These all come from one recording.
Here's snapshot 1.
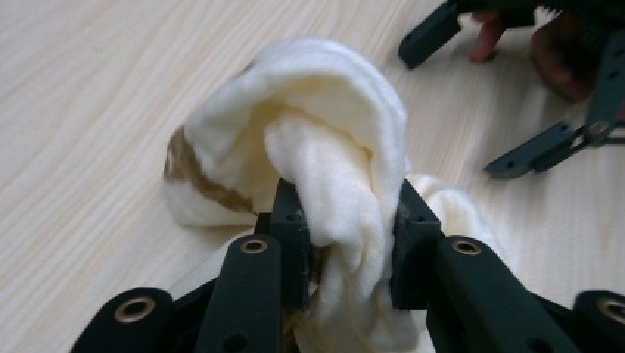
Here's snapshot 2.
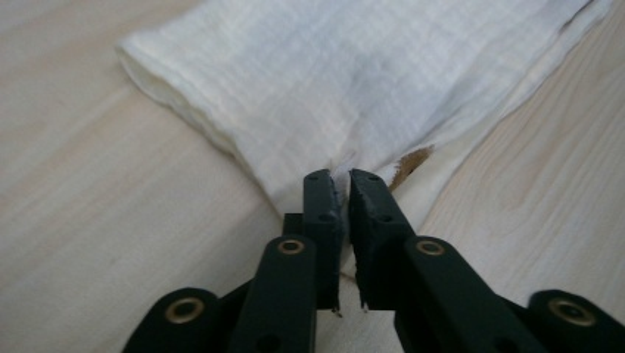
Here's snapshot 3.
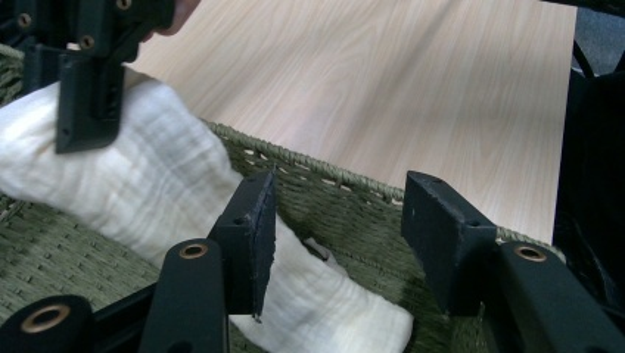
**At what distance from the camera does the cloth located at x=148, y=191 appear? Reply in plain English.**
Somewhere near 15.1 cm.

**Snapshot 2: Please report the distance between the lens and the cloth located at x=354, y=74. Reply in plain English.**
About 15.4 cm.

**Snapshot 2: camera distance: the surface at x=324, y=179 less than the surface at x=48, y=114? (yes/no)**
Yes

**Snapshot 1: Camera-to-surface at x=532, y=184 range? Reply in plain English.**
That's 17.6 cm.

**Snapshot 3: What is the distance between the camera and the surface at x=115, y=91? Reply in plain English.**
Looks like 13.2 cm.

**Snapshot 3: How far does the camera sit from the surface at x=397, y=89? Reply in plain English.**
Somewhere near 36.1 cm.

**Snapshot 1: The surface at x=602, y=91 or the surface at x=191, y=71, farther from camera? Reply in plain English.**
The surface at x=191, y=71, I'd say.

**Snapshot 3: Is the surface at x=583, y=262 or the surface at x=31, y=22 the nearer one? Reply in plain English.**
The surface at x=31, y=22.

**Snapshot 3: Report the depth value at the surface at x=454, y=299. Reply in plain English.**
It's roughly 7.6 cm from the lens.

